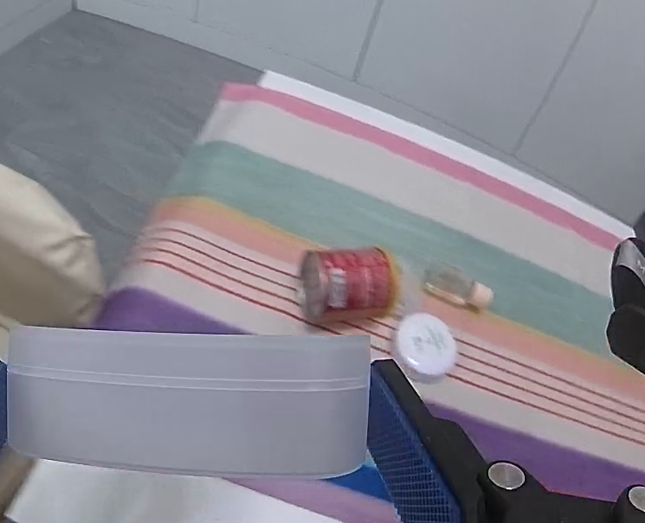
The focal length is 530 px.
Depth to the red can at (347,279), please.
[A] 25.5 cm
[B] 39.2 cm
[B] 39.2 cm
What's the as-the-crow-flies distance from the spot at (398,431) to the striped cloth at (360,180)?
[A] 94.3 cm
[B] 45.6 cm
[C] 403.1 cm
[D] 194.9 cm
[B] 45.6 cm
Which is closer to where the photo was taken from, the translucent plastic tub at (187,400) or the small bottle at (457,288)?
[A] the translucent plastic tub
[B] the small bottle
[A] the translucent plastic tub
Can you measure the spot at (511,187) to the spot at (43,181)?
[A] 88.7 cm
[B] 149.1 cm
[A] 88.7 cm
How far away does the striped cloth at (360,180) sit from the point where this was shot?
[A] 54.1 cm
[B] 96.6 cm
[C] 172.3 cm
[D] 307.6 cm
[A] 54.1 cm
